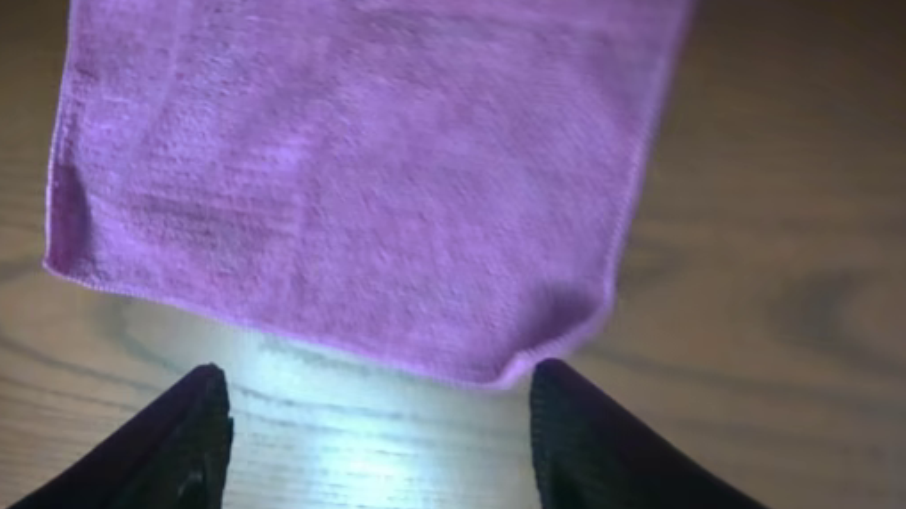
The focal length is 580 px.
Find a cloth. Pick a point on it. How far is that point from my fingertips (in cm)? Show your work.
Where the fingertips would meet: pixel (369, 406), depth ~ 9.5 cm
Cloth: pixel (372, 47), depth ~ 27.2 cm
Forward = object depth - fingertip depth = 27.2 - 9.5 = 17.7 cm
Right of the fingertips ~ 0.1 cm
Down from the fingertips ~ -10.4 cm
Straight-line distance = sqrt(forward**2 + right**2 + down**2) = sqrt(17.7**2 + 0.1**2 + (-10.4)**2) = 20.5 cm
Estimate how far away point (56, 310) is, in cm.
31.7
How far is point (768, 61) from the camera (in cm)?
23.8
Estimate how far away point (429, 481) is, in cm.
27.6
